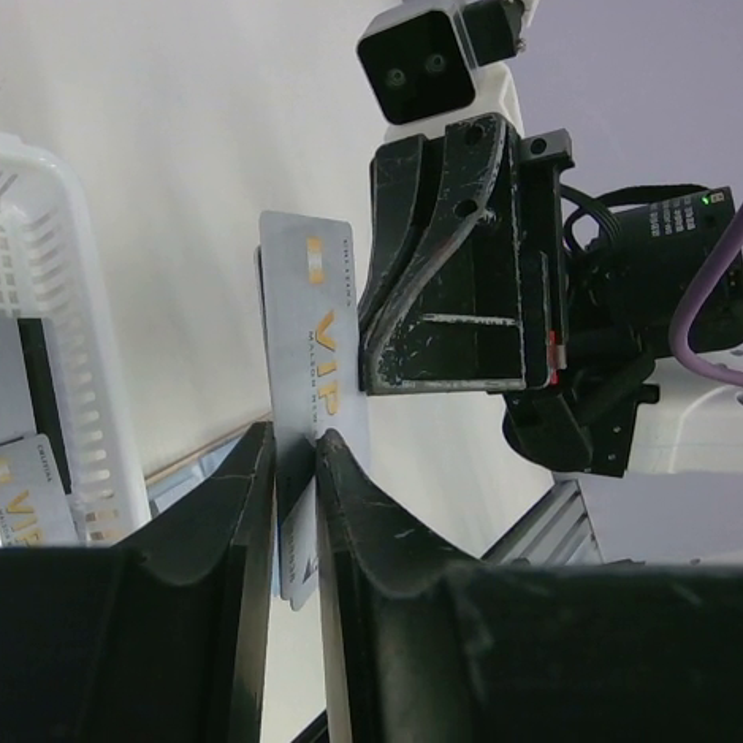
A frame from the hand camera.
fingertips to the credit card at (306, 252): 4.6 cm
